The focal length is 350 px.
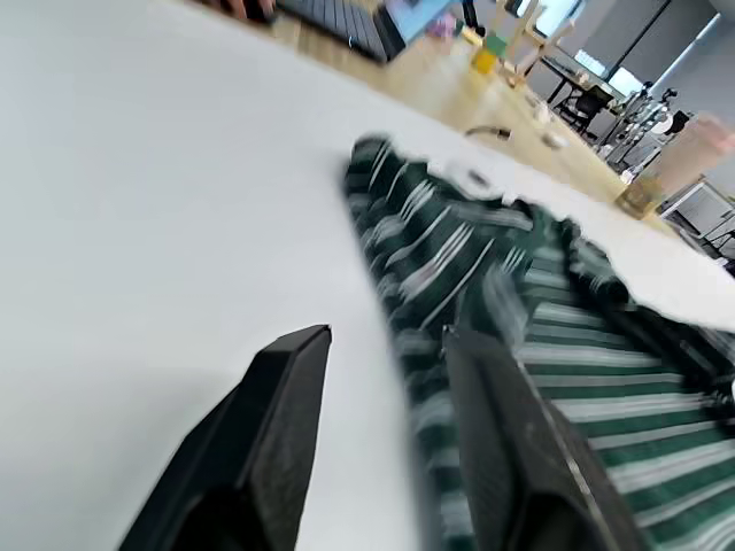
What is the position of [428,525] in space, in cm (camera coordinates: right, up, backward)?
(1.9, -8.2, -12.7)

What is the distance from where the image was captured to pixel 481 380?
2.66 inches

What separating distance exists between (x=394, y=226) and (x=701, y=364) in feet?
0.922

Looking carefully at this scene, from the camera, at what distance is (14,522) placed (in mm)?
79

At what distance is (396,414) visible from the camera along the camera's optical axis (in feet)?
0.485

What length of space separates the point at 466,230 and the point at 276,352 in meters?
0.175

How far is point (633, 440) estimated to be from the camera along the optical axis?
200mm

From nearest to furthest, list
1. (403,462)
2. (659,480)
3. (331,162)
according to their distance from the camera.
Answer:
(403,462) → (659,480) → (331,162)

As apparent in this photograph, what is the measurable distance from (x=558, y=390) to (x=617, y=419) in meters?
0.044

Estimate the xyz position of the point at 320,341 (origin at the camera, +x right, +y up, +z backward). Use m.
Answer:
(-0.014, -0.010, -0.089)

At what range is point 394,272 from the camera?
20.1 cm

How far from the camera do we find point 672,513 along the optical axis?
0.179m

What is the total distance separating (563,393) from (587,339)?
0.274 feet

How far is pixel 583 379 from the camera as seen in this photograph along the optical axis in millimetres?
220

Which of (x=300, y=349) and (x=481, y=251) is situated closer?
(x=300, y=349)

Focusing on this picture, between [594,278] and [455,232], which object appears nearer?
[455,232]

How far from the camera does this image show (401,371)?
0.165 meters

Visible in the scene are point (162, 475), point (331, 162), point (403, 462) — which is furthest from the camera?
point (331, 162)

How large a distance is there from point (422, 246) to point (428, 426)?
106mm

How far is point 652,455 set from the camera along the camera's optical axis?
0.660 ft

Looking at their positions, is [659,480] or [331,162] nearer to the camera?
[659,480]

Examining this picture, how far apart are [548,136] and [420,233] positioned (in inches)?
28.07

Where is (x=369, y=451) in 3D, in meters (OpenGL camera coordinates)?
(-0.003, -0.057, -0.132)
